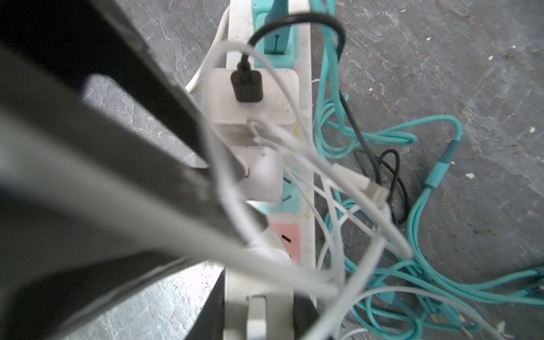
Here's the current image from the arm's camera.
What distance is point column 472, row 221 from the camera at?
162 millimetres
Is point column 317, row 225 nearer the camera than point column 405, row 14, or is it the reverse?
point column 317, row 225
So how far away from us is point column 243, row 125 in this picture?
100 millimetres
